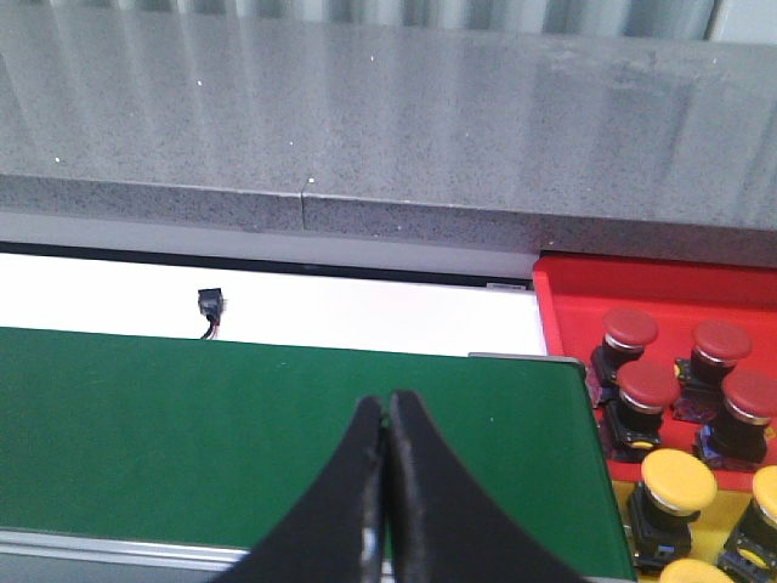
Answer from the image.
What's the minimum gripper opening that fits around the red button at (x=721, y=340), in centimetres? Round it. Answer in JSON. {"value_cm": 4}
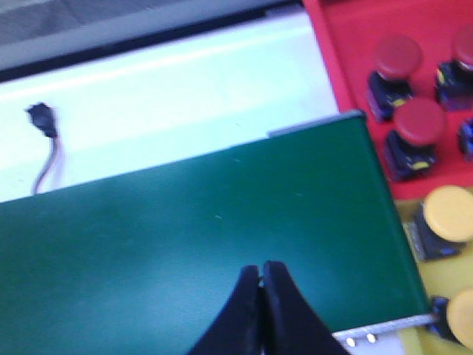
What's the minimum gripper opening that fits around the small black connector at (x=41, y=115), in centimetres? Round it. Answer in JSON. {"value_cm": 2}
